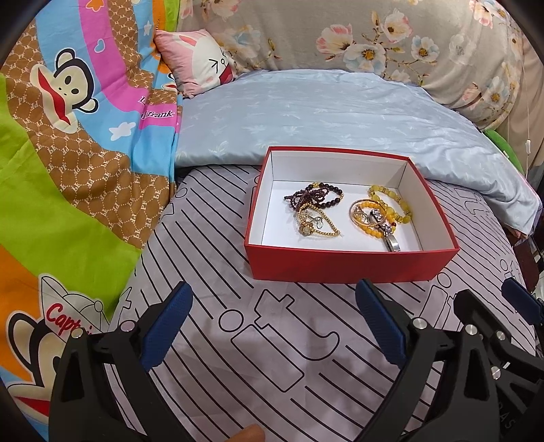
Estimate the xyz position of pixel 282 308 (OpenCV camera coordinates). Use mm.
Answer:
(11, 89, 201)

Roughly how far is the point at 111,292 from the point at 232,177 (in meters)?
0.268

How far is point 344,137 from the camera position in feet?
1.218

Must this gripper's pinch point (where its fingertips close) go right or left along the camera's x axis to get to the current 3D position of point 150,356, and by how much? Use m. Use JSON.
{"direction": "left", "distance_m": 0.044}

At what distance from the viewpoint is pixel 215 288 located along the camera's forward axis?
219 millimetres

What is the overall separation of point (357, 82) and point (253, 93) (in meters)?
0.512

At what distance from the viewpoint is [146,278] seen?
0.224 m

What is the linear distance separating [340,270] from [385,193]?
19.0cm

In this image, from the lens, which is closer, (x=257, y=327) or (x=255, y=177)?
(x=257, y=327)

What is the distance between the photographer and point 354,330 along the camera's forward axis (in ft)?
0.581

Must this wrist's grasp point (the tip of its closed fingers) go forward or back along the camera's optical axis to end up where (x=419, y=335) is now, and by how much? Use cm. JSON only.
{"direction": "back", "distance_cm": 7.8}

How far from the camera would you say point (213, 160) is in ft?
1.173

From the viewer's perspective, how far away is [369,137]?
14.61 inches

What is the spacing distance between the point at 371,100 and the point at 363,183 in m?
0.480

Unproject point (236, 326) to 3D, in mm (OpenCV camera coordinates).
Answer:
(-36, 106, 189)

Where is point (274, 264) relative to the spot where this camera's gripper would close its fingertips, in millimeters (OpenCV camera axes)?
(3, 6, 64)

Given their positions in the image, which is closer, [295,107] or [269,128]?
[269,128]

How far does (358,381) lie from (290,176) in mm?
297

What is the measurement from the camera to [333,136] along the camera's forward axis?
0.375 m

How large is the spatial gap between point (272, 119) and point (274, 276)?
0.359 metres

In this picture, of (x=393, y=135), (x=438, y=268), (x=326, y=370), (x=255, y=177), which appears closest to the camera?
(x=326, y=370)

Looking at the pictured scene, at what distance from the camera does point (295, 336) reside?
0.180 metres

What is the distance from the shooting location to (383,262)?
17.3cm

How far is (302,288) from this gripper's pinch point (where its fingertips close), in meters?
0.098

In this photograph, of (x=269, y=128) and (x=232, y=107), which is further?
(x=232, y=107)

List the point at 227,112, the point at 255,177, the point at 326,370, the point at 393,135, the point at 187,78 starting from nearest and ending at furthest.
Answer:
1. the point at 326,370
2. the point at 255,177
3. the point at 393,135
4. the point at 227,112
5. the point at 187,78

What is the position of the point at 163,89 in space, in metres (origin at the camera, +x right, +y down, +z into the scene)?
(-0.346, -0.419, 0.505)
